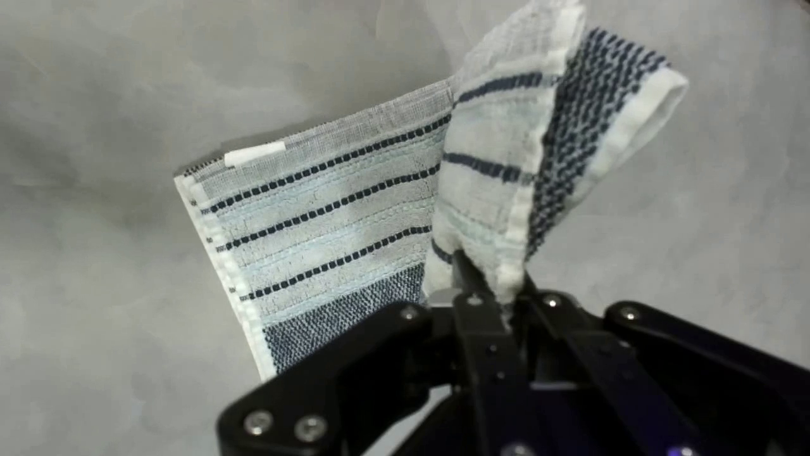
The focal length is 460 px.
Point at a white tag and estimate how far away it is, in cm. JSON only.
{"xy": [255, 153], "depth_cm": 31.5}
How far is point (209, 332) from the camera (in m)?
0.329
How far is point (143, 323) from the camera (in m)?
0.316
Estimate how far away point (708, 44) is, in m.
0.412
